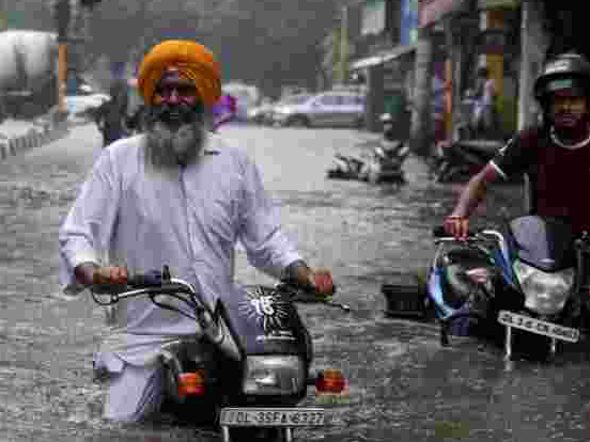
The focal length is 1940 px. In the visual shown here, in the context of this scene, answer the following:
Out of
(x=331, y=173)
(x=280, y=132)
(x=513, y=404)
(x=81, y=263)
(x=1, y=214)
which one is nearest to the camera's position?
(x=81, y=263)

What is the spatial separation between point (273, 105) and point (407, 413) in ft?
212

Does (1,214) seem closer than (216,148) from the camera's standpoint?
No

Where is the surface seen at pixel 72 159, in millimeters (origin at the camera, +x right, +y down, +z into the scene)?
(-3923, -1083, 33996)

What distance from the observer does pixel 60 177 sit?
2697 centimetres

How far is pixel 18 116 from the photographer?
71092mm

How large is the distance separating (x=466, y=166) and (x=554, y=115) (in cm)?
1734

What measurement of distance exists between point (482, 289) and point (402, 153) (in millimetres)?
16921

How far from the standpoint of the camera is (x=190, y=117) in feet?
22.7

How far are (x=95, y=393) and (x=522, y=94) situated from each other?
51.8 feet

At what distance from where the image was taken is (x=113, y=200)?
6.99 metres

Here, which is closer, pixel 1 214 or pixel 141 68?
pixel 141 68

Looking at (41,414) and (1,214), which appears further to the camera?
(1,214)

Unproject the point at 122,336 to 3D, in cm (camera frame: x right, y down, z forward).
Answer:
(-62, 42, 696)

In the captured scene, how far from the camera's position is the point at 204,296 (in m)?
6.93

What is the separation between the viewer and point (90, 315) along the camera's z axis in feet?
34.8

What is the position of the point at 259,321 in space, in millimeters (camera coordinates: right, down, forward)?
(-120, 340, 6519)

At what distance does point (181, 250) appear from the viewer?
698 cm

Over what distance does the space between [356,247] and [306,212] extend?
13.1ft

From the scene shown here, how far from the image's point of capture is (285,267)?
6840mm

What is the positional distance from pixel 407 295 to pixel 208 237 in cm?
376

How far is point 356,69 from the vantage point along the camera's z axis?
243 feet

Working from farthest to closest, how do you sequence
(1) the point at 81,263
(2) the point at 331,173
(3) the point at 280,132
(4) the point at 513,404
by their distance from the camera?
(3) the point at 280,132 > (2) the point at 331,173 > (4) the point at 513,404 > (1) the point at 81,263
